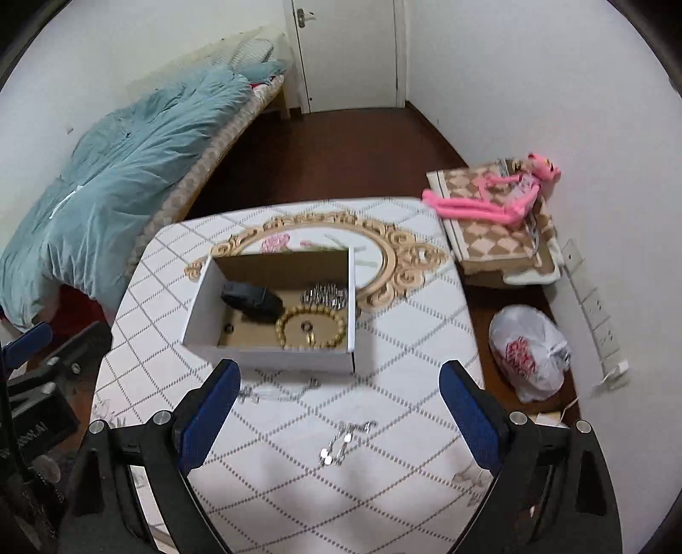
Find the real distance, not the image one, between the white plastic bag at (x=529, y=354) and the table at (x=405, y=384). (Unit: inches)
18.1 in
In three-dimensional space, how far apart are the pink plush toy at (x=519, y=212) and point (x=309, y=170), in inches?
44.0 in
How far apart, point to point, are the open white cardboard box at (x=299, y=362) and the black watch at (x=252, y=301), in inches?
3.7 in
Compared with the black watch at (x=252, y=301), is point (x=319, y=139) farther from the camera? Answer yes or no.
yes
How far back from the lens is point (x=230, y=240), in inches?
16.4 in
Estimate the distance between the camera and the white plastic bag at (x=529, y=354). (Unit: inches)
19.7 in
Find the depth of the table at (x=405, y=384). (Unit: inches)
10.4 in
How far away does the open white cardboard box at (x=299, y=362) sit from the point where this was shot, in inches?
9.8 in
